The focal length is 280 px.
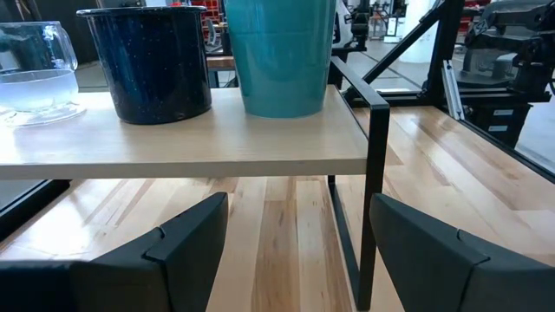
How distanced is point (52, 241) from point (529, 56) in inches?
39.46

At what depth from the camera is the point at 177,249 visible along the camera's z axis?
6.4 cm

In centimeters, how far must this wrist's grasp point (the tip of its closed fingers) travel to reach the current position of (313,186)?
30.7

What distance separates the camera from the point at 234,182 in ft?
1.411

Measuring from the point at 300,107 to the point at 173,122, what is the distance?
11.3 cm

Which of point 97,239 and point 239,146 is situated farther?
point 97,239

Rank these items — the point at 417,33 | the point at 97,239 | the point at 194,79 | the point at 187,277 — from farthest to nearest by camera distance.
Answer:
the point at 417,33 → the point at 97,239 → the point at 194,79 → the point at 187,277

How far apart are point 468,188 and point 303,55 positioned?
1.089ft

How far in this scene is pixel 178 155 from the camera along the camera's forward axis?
0.625ft

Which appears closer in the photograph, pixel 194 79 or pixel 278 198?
pixel 194 79

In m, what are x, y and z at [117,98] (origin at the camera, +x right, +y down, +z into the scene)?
(-0.140, -0.052, 0.241)

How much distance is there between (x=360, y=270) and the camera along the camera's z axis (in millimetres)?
222

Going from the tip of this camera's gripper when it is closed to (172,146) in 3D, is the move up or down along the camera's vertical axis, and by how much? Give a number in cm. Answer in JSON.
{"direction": "up", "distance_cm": 2.8}

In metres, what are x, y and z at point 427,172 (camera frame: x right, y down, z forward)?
(0.234, 0.022, 0.443)

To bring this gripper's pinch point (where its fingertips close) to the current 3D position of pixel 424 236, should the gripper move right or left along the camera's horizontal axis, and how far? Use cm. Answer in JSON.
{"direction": "right", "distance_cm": 2.8}

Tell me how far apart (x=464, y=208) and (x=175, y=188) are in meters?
0.398

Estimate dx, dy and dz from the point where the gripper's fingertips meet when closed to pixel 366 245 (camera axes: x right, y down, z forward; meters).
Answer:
(0.054, 0.045, 0.096)

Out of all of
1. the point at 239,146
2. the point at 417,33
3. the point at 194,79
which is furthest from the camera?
the point at 417,33

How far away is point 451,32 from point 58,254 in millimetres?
842

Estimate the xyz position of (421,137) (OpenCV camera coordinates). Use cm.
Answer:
(28.5, -4.2, 55.9)

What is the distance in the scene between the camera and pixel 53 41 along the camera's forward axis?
0.920ft

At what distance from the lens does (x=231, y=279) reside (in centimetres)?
27.3

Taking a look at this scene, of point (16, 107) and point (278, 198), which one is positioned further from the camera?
point (278, 198)

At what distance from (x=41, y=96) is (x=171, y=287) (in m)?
0.286

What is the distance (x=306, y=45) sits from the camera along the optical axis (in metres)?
0.218

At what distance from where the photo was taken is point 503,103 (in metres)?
0.709

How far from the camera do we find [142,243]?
6.6 centimetres
